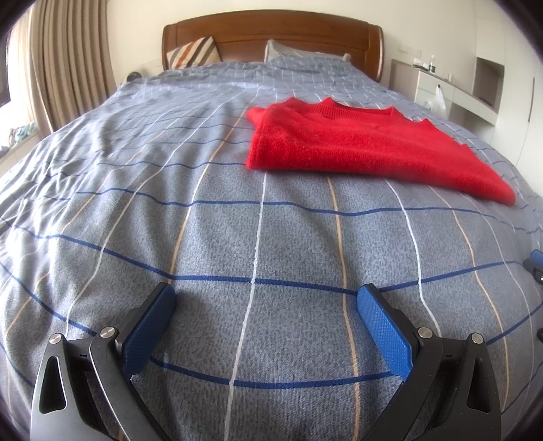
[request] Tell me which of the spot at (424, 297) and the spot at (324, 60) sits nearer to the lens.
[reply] spot at (424, 297)
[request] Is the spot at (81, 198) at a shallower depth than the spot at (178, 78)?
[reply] Yes.
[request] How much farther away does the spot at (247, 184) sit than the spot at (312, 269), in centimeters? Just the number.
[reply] 5.3
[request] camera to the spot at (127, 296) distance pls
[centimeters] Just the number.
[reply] 8.1
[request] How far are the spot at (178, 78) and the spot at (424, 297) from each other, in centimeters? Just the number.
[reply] 119.3
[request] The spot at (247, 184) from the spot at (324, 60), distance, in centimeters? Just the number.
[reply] 149.3
